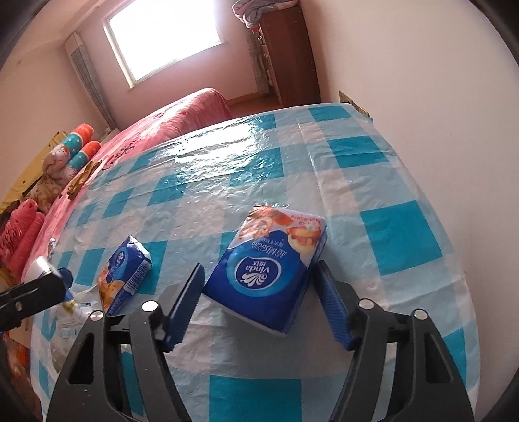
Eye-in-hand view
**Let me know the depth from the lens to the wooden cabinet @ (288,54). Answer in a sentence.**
The wooden cabinet @ (288,54) sits about 105.3 cm away.

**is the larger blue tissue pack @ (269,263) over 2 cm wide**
Yes.

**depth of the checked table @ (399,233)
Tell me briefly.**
Approximately 12.3 cm.

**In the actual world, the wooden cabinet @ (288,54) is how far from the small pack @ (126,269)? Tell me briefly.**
151.0 cm

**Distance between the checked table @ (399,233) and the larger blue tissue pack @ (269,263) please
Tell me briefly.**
approx 10.0 cm

